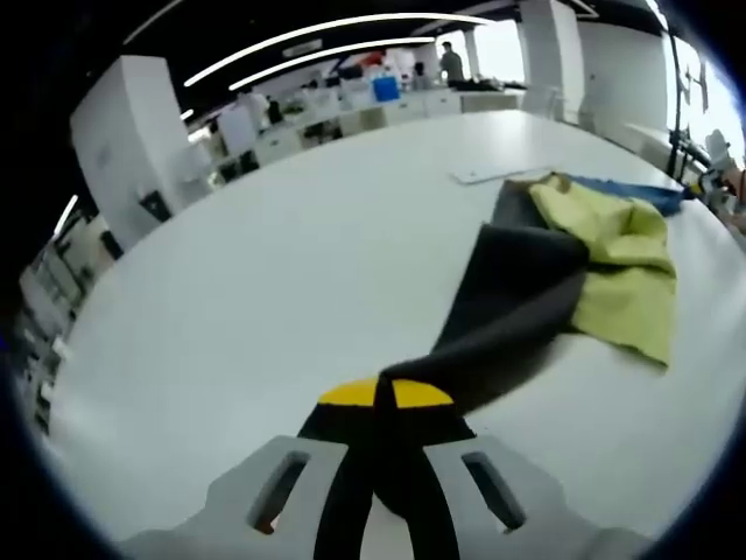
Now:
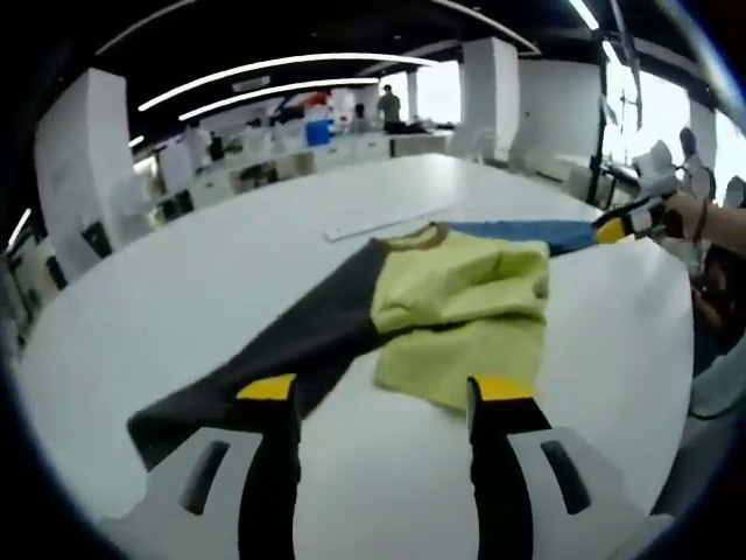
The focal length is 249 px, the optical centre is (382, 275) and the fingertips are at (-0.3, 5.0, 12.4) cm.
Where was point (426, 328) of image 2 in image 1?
[590, 270]
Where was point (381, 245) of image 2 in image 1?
[523, 189]
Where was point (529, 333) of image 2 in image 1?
[662, 285]
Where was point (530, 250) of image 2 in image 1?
[651, 210]
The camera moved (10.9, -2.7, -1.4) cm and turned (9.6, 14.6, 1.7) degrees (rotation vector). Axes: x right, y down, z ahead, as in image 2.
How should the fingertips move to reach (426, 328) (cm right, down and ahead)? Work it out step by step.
In image 1: (590, 270)
Lens distortion: too large to triangulate
Depth by eye ≈ 23.7 cm
Right of the camera = (x - centre x) * depth / focal length = (426 - 382) * 23.7 / 249 = 4.2 cm
Down from the camera = (y - centre y) * depth / focal length = (328 - 275) * 23.7 / 249 = 5.0 cm
Offset = (right, down, depth) - fingertips = (4.2, 5.0, 23.7) - (-0.3, 5.0, 12.4) = (4.5, 0.0, 11.3) cm
Between the fingers? no
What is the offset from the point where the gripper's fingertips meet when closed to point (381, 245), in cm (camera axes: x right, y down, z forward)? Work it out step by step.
In image 1: (523, 189)
Lens distortion: too large to triangulate
Depth by eye ≈ 37.6 cm
Right of the camera = (x - centre x) * depth / focal length = (381 - 382) * 37.6 / 249 = -0.2 cm
Down from the camera = (y - centre y) * depth / focal length = (245 - 275) * 37.6 / 249 = -4.5 cm
Offset = (right, down, depth) - fingertips = (-0.2, -4.5, 37.6) - (-0.3, 5.0, 12.4) = (0.1, -9.5, 25.2) cm
Between the fingers? no
